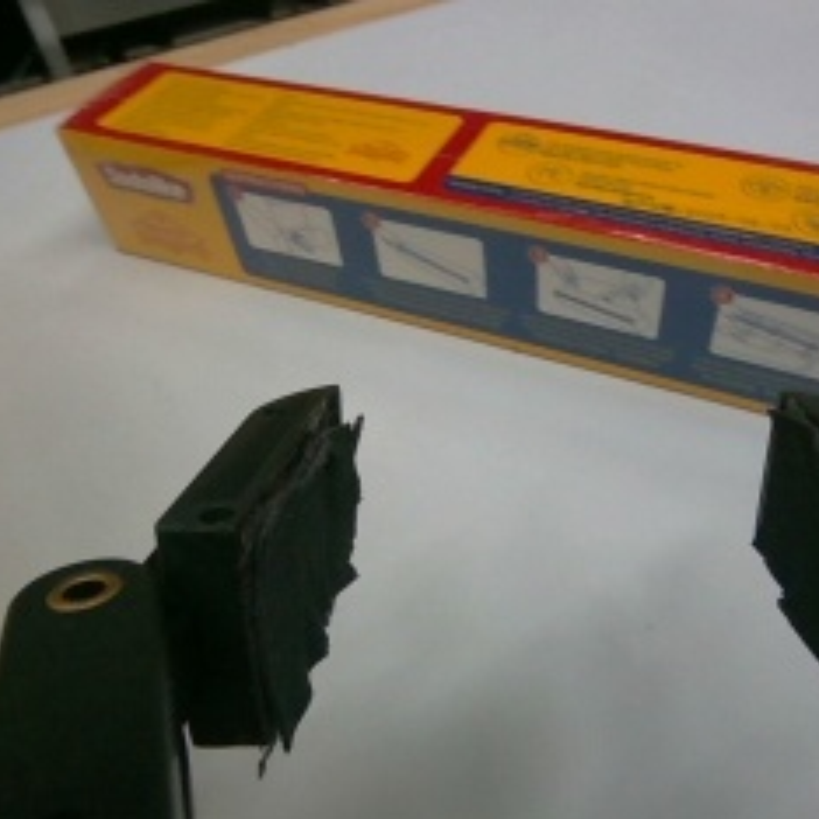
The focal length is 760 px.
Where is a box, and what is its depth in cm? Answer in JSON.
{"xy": [656, 264], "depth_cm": 20.6}
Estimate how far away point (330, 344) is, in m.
0.259
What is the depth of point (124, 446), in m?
0.232
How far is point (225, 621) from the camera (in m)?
0.071
